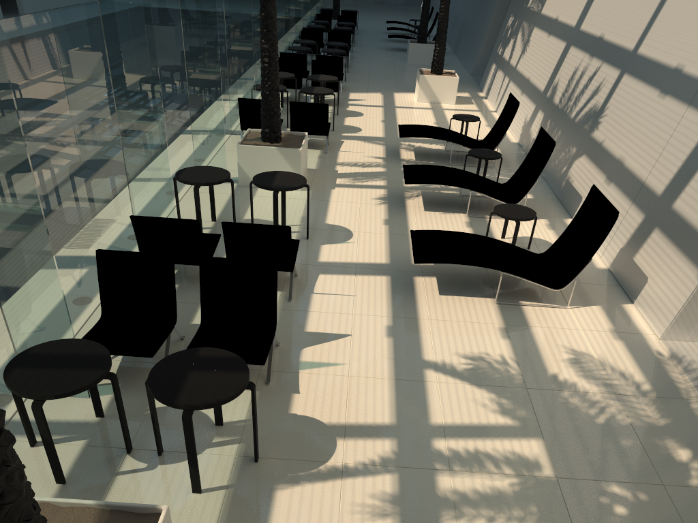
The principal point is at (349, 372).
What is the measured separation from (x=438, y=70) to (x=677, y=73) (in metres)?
9.28

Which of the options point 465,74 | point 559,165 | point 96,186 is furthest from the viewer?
point 465,74

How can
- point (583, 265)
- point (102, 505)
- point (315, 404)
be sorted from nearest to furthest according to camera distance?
point (102, 505), point (315, 404), point (583, 265)

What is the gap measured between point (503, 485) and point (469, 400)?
40.0 inches

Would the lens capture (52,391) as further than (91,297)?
No

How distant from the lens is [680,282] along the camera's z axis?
620 centimetres

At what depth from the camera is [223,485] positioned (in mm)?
4302

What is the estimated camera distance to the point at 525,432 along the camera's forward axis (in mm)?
4973

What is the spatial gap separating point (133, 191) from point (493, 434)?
4.90m

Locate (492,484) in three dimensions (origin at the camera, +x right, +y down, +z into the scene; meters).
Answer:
(1.08, 0.85, 4.46)

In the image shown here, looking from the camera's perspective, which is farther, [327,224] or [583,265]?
[327,224]

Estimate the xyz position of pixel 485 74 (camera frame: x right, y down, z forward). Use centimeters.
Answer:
(393, -857, 1710)

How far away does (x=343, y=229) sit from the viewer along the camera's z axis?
325 inches

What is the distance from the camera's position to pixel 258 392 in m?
5.20

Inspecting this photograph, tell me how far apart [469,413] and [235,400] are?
2.02 meters

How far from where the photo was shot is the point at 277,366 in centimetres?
554

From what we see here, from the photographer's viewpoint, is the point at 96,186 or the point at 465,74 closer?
the point at 96,186

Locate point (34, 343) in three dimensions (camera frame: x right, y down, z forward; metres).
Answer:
(-2.49, -0.22, 4.70)

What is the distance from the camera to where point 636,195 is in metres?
7.48

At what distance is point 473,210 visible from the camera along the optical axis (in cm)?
916

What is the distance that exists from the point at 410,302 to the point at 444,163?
216 inches

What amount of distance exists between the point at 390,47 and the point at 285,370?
22214 mm

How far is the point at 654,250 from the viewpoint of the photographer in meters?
6.81
